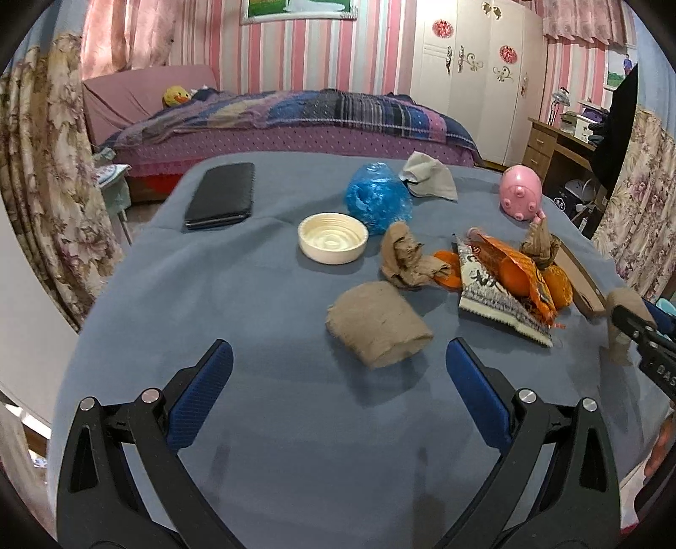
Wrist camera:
What's the depth of the spot at pixel (466, 68) in this frame? Round it.
68 in.
Looking at this photo, what's the depth of the spot at pixel (414, 61)? Round it.
69 in.
Compare the depth of the phone located at (222, 194) and the blue bag located at (378, 198). Which is farther?
The phone.
What depth would a depth sensor at the camera report for the printed packet located at (494, 291)? Round it.
7 in.
What's the camera's distance to the spot at pixel (331, 403)? Round it.
5 in.
